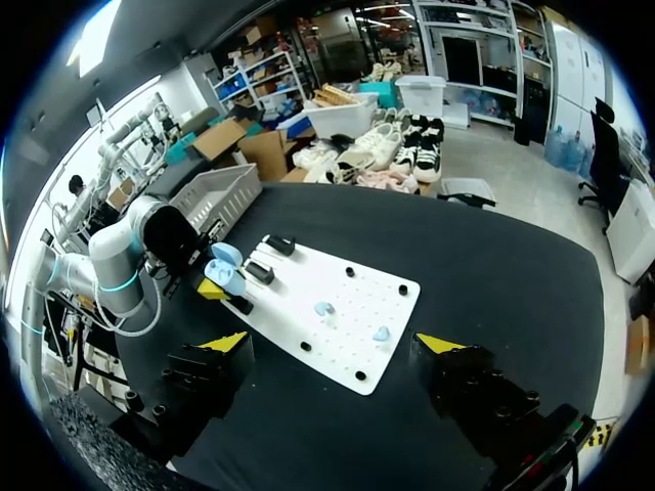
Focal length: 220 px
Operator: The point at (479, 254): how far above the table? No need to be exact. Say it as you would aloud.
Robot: zero millimetres
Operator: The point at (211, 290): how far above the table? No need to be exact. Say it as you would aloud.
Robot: one hundred twenty-one millimetres
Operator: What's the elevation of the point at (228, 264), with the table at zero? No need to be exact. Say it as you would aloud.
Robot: one hundred thirty-two millimetres
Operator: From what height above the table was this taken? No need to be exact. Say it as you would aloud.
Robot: two hundred seventy millimetres
